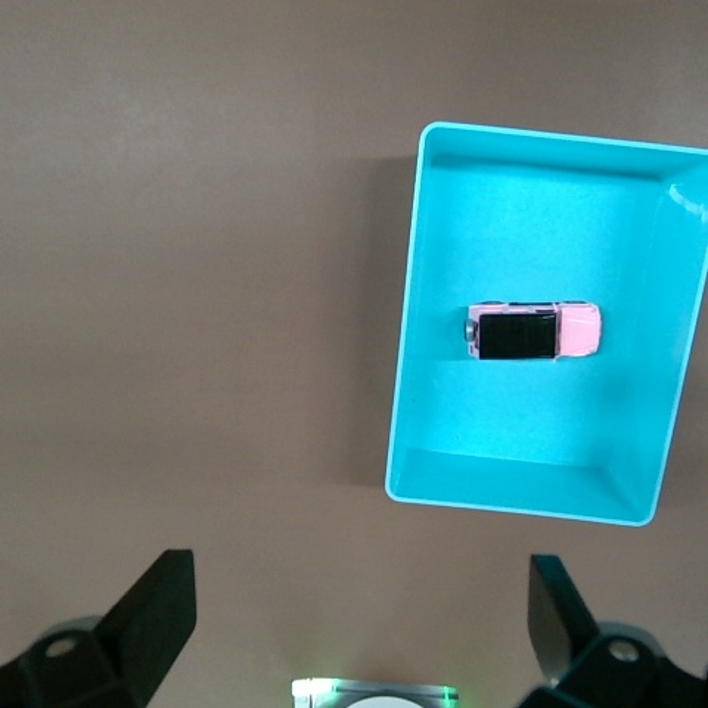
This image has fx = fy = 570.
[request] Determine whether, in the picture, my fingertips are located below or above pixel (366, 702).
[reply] The fingertips appear above pixel (366, 702) in the picture.
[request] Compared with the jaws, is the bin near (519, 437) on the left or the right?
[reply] That's right.
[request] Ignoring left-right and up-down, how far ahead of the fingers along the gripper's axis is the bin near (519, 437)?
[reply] 42.0 cm in the pointing direction.
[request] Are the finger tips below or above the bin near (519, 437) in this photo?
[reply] In the photo, the finger tips are below the bin near (519, 437).
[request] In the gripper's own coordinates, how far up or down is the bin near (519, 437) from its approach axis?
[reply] Move the gripper 7.3 cm down.
